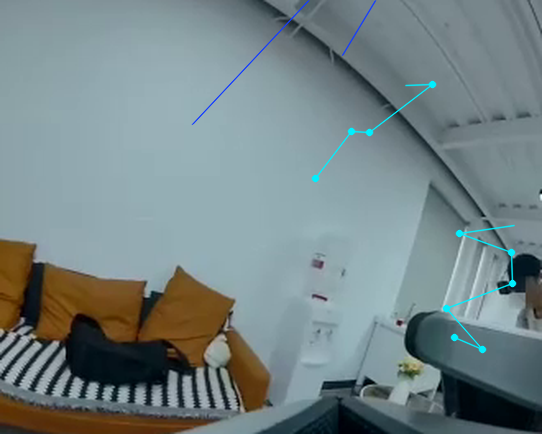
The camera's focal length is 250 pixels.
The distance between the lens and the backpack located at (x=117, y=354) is 2.7 ft.
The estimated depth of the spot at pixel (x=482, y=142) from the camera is 6.0 ft.
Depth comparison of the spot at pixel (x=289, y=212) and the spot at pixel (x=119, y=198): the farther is the spot at pixel (x=289, y=212).
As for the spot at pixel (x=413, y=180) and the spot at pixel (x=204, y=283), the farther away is the spot at pixel (x=413, y=180).
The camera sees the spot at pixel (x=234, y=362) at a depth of 3.8 ft.
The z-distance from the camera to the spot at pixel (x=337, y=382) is 6.3 ft.
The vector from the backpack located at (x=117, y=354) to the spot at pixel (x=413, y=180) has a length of 8.8 ft.
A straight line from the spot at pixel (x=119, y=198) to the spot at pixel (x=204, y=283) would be 2.2 ft long.
